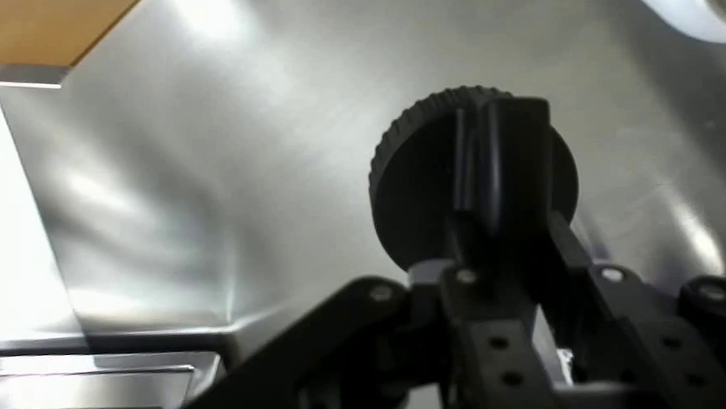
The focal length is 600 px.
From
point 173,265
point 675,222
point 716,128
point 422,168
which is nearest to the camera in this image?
point 422,168

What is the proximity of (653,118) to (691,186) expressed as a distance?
0.09 m

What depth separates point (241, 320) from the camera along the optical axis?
0.69m

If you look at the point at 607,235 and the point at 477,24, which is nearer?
the point at 477,24

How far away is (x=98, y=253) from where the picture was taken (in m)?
0.64

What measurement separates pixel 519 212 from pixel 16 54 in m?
0.58

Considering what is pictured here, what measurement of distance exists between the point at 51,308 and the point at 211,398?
0.68 metres

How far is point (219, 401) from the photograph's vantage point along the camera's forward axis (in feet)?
0.30

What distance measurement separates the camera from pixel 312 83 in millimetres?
510

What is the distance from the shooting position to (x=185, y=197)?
591mm

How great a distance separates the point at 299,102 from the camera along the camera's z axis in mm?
522

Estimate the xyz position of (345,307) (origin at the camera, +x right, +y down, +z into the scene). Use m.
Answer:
(-0.003, 0.020, 0.115)

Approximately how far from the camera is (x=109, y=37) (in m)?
0.50

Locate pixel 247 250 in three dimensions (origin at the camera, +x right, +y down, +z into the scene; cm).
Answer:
(-11.9, 4.8, 63.0)

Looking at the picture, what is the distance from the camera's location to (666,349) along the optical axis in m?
0.09

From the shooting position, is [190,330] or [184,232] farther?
[190,330]

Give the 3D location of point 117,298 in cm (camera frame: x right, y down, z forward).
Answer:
(-26.9, 10.3, 67.8)

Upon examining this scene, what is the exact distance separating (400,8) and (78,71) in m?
0.28

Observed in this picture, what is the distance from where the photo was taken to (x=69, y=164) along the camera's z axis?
57.3 cm

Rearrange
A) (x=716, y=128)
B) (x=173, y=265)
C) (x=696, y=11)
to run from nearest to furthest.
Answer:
(x=696, y=11)
(x=716, y=128)
(x=173, y=265)

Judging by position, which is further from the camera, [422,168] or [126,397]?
[126,397]

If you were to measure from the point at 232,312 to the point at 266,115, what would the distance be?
0.26 m

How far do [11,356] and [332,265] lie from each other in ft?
1.34
